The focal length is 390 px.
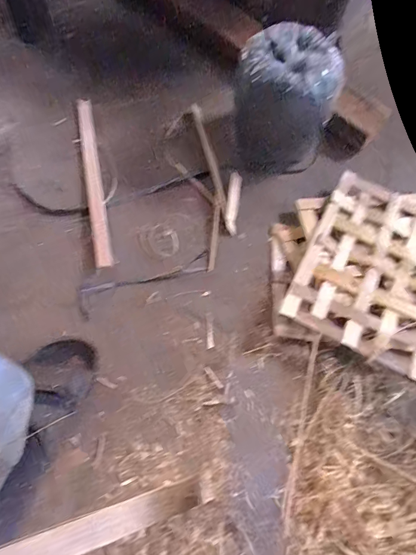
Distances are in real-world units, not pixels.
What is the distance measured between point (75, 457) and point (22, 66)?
1.015 m

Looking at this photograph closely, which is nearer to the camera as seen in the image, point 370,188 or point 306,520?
point 306,520

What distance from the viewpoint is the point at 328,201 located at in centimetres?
70.8

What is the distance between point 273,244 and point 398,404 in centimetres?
32.3

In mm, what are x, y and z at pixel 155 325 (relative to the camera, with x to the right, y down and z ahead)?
(-83, 75, 610)

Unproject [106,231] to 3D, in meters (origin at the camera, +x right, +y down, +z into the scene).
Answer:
(-0.177, -0.080, 0.673)

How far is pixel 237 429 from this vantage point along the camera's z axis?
0.554m

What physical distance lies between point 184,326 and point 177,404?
0.119 meters

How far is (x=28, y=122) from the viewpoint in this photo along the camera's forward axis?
0.799 m

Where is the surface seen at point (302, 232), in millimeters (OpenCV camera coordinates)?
(170, -82, 698)

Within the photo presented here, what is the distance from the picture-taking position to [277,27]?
2.202 ft

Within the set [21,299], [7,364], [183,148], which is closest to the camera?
[7,364]

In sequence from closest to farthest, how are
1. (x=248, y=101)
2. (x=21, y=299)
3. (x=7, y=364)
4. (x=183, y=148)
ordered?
1. (x=7, y=364)
2. (x=21, y=299)
3. (x=248, y=101)
4. (x=183, y=148)

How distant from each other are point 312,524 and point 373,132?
28.59 inches

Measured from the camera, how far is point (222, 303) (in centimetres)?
63.7

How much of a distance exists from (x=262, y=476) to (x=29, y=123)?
30.92 inches

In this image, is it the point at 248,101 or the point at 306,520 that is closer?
the point at 306,520

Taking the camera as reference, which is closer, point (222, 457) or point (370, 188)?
point (222, 457)

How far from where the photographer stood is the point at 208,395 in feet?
1.877

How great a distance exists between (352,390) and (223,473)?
0.226 meters

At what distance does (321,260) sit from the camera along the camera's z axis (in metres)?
0.644

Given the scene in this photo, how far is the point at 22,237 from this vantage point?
674mm

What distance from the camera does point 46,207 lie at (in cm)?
70.2
